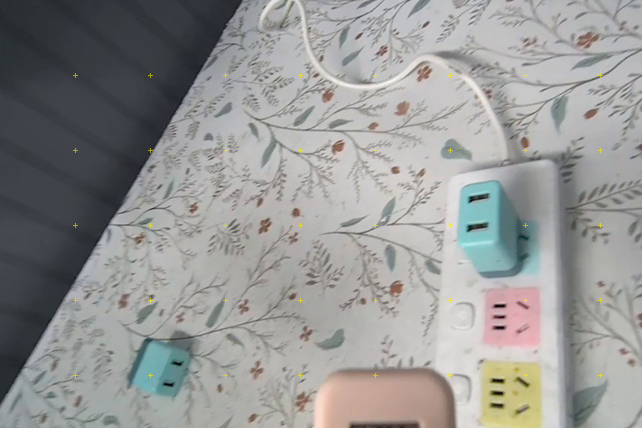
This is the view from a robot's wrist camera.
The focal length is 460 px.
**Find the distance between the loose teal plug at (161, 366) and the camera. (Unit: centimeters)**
42 cm.

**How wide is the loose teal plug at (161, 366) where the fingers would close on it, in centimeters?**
5 cm.

